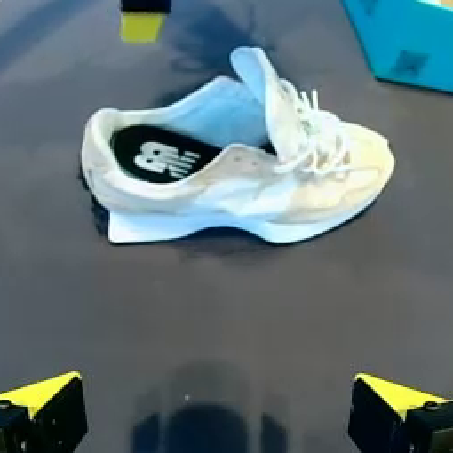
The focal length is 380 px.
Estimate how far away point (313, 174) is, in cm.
29.3
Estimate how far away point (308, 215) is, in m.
0.32
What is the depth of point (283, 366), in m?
0.31
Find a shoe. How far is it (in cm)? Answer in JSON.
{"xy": [238, 173], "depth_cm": 26.6}
